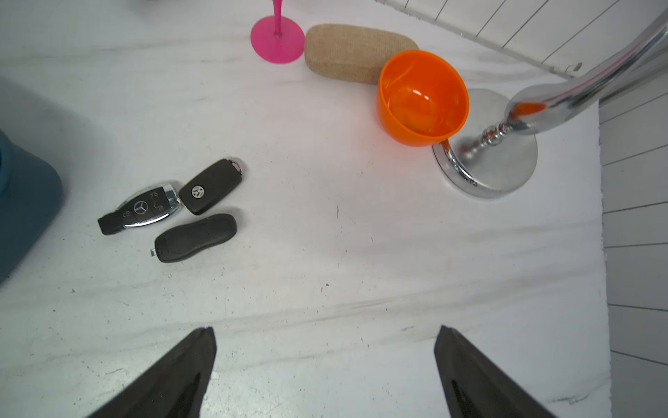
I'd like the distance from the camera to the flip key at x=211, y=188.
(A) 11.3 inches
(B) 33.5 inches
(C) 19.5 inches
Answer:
A
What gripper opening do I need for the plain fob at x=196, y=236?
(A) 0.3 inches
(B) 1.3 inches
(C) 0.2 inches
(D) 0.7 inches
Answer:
B
